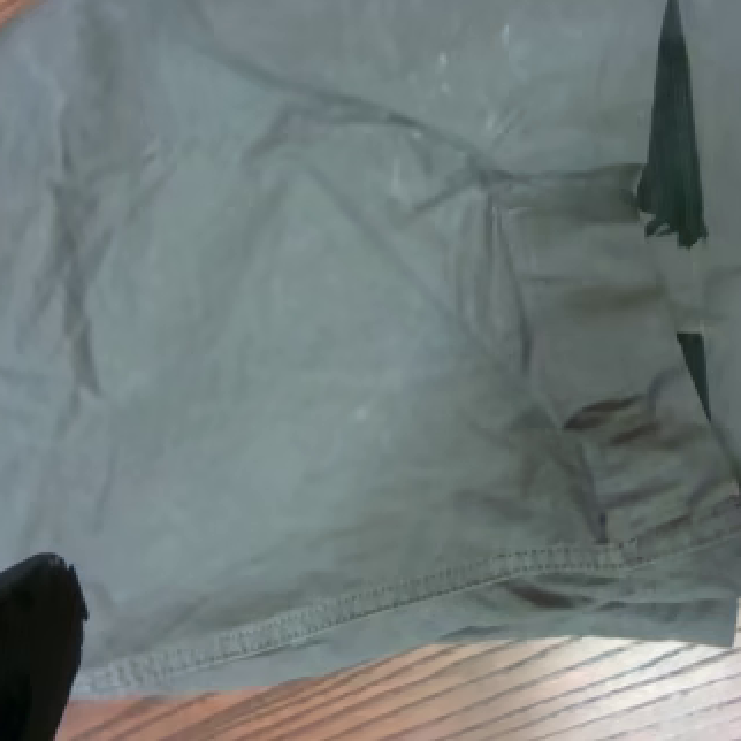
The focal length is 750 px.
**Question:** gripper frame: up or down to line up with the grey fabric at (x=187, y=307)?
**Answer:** down

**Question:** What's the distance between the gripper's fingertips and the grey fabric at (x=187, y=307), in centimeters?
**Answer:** approx. 24.1 cm

